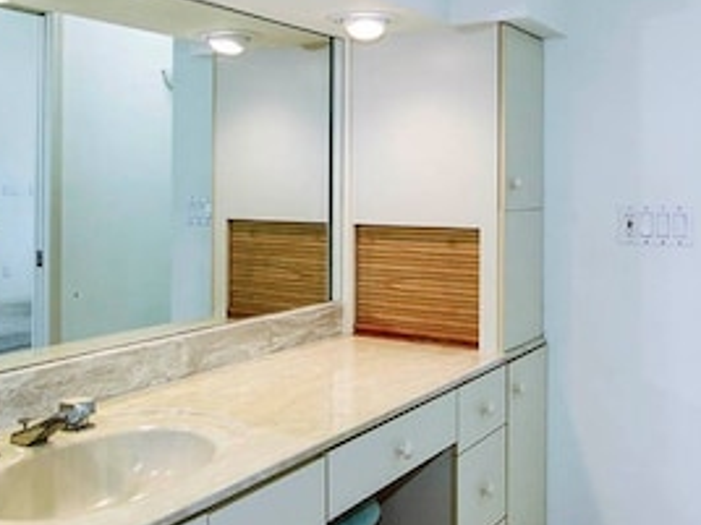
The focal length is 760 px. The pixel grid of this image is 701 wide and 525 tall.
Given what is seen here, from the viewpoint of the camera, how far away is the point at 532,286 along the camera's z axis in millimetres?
2418

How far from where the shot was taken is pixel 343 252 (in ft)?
8.44

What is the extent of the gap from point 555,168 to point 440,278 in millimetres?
520

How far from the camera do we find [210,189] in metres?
2.31

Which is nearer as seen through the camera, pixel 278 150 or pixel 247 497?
pixel 247 497

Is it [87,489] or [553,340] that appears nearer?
[87,489]

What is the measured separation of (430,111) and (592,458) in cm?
121

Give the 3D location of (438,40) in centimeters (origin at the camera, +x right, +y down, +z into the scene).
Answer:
(28, -70, 232)

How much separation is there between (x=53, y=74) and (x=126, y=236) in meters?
0.46

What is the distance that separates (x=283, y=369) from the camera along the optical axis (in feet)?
7.02

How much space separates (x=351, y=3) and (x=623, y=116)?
0.92 meters

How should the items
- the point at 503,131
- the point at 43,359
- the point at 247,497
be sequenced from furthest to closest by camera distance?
the point at 503,131 → the point at 43,359 → the point at 247,497

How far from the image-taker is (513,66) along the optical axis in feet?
7.32

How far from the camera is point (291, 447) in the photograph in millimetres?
1510

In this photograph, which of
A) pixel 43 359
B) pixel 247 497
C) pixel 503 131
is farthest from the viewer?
pixel 503 131

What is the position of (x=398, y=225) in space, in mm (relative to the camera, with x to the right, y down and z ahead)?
(162, -129, 2476)

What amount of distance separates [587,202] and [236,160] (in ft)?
3.67

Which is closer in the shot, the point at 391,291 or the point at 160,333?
the point at 160,333

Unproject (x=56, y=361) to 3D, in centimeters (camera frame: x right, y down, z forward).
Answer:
(-67, 22, 179)

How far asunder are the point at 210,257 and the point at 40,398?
0.69 m

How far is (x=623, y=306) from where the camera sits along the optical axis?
234cm

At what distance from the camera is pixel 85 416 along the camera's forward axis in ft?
5.35

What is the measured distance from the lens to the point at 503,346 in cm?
228
